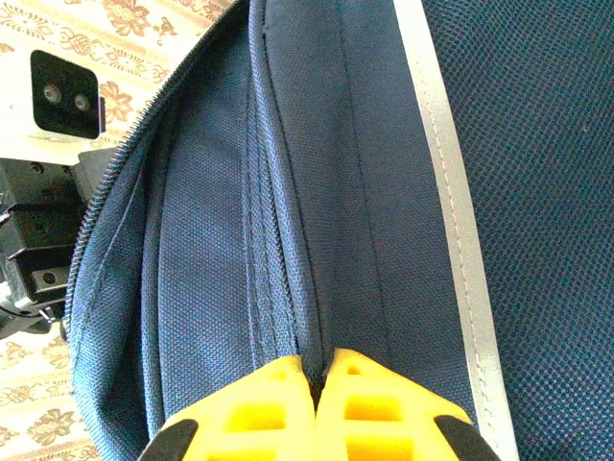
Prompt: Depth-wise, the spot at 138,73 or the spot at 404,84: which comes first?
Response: The spot at 404,84 sits closer.

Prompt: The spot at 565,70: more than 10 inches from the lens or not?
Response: no

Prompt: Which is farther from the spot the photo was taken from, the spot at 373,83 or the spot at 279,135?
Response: That would be the spot at 373,83.

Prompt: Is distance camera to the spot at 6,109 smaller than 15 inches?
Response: yes

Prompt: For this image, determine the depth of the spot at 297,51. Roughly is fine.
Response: It's about 5 inches away.

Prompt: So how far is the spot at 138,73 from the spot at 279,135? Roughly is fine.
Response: Looks like 25 inches.

